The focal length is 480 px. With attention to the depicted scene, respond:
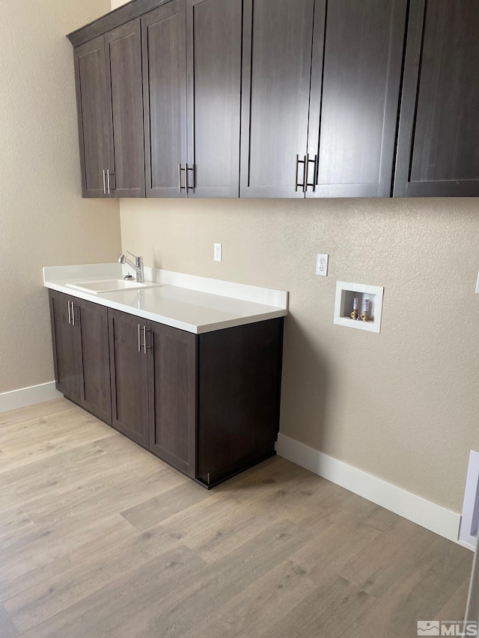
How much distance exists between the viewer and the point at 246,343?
2408 millimetres

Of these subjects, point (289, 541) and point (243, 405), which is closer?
point (289, 541)

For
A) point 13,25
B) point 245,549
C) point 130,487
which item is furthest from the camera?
point 13,25

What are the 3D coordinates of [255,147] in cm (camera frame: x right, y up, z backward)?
(8, 80, -223)

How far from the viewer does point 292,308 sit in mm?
2559

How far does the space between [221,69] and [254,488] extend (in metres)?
2.07

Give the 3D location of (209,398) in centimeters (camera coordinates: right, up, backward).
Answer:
(-14, -38, -231)

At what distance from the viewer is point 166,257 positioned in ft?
10.8

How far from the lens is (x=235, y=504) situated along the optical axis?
2.31 metres

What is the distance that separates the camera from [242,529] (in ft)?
6.97

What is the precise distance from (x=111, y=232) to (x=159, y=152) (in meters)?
1.13

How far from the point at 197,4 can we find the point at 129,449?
2.40 m

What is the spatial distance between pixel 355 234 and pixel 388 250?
0.59 ft

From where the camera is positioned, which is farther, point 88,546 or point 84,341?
point 84,341

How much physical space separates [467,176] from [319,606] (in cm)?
158

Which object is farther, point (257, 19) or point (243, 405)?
point (243, 405)

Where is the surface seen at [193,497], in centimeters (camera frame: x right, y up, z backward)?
(-23, -88, -236)

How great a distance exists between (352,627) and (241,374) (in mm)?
1168

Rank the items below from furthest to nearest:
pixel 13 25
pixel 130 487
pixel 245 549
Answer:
pixel 13 25 → pixel 130 487 → pixel 245 549

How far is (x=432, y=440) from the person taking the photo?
6.85 ft

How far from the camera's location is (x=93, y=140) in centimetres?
325

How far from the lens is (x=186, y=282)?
3.16m

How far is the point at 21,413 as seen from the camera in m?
3.29
